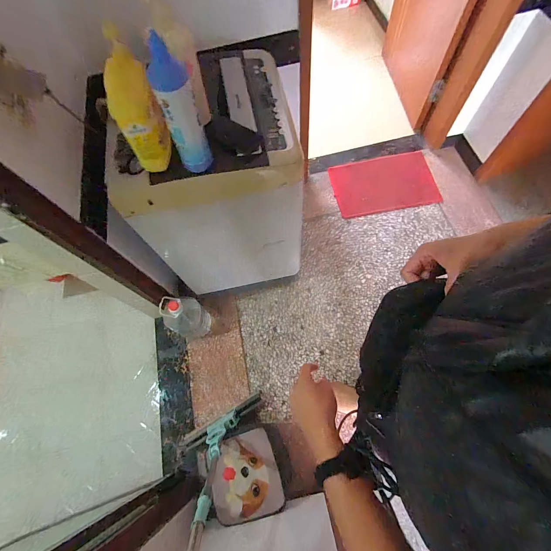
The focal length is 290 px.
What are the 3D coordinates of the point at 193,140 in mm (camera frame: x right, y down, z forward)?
(-184, -304, 660)

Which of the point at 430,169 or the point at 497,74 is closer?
the point at 497,74

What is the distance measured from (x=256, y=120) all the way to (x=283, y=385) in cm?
108.9

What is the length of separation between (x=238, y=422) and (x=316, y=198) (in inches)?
47.69

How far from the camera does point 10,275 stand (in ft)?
3.940

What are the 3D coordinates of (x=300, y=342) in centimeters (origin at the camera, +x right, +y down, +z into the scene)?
(12.1, 32.7, 143.4)

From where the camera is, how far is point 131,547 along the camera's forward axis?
706 mm

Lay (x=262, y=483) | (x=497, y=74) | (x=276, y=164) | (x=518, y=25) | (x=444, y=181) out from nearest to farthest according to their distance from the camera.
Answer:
(x=276, y=164) → (x=262, y=483) → (x=518, y=25) → (x=497, y=74) → (x=444, y=181)

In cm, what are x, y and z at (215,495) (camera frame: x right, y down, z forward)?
(-21.1, 78.0, 103.9)

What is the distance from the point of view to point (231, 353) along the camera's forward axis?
4.690 ft

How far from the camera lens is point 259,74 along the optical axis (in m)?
0.909

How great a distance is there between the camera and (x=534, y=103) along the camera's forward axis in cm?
130.0

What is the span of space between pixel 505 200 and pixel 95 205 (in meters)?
2.032

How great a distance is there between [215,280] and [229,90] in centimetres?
74.2

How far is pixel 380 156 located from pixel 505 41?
70.1 centimetres

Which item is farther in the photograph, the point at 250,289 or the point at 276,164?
the point at 250,289

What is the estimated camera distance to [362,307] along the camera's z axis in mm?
1471

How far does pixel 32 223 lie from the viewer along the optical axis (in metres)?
0.703

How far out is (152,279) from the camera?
1160mm

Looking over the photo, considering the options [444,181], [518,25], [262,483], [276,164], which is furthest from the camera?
[444,181]

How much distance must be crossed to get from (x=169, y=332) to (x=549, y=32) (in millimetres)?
2149

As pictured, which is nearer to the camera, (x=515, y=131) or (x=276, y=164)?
(x=276, y=164)

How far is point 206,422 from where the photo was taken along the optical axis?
1.322 meters
